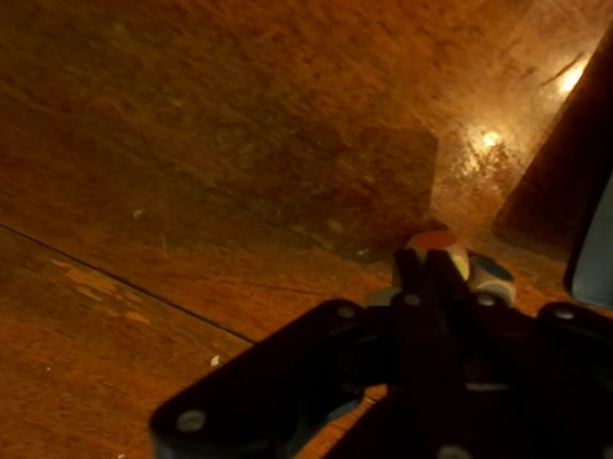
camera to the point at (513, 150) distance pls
approximately 17.2 centimetres
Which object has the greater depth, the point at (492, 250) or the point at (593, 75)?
the point at (492, 250)
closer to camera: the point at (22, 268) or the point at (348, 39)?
the point at (348, 39)
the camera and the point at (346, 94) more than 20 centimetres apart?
no
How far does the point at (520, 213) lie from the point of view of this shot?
approximately 18.2 centimetres
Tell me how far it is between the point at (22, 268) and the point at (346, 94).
approximately 13.8 centimetres
